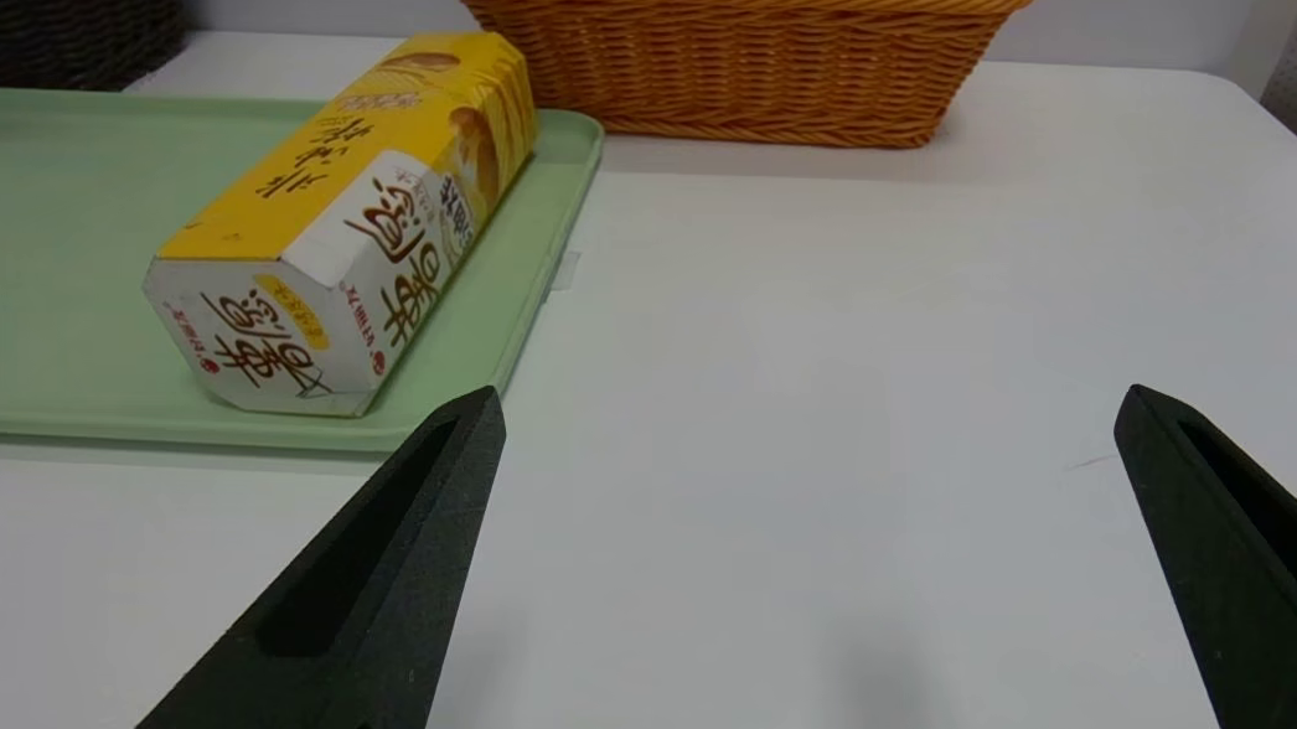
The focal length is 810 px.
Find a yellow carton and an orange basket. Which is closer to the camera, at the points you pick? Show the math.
Yellow carton: pixel (347, 218), depth ≈ 25.2 cm
Orange basket: pixel (743, 63), depth ≈ 40.7 cm
Comparison: 25.2 < 40.7
Closer to the camera: yellow carton
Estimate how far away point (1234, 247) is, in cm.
37.9
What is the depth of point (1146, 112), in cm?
50.5
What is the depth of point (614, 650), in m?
0.21
